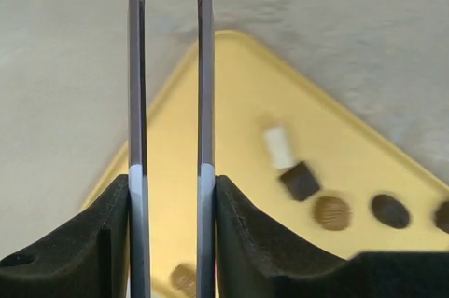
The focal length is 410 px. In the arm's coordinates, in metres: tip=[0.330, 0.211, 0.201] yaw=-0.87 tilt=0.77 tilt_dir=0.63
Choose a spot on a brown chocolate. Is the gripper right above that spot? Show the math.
Brown chocolate: at (330, 209)
Going straight down, the gripper lands at: (159, 132)
Offset right in the picture ≈ 0.143 m
Offset up in the picture ≈ -0.066 m
Picture right, in the arm's axes = (cos(yaw), sin(yaw)) = (cos(-0.87), sin(-0.87)) = (0.645, -0.764)
Picture up, in the arm's axes = (-sin(yaw), cos(yaw)) = (0.764, 0.645)
Move = offset right × picture right + offset up × picture up = 0.143 × (0.645, -0.764) + (-0.066) × (0.764, 0.645) = (0.042, -0.152) m
New position = tip + move = (0.330, 0.211) + (0.042, -0.152) = (0.372, 0.059) m
Distance to move = √(0.042² + (-0.152)²) = 0.158 m
Lined up (within 0.02 m)? 0.158 ≥ 0.02, so no
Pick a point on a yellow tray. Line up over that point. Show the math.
Yellow tray: at (264, 93)
Going straight down, the gripper lands at: (159, 132)
Offset right in the picture ≈ 0.086 m
Offset up in the picture ≈ 0.031 m
Picture right, in the arm's axes = (cos(yaw), sin(yaw)) = (cos(-0.87), sin(-0.87)) = (0.645, -0.764)
Picture up, in the arm's axes = (-sin(yaw), cos(yaw)) = (0.764, 0.645)
Move = offset right × picture right + offset up × picture up = 0.086 × (0.645, -0.764) + 0.031 × (0.764, 0.645) = (0.079, -0.046) m
New position = tip + move = (0.330, 0.211) + (0.079, -0.046) = (0.409, 0.165) m
Distance to move = √(0.079² + (-0.046)²) = 0.091 m
Lined up to begin with (within 0.02 m)? 0.091 ≥ 0.02, so no
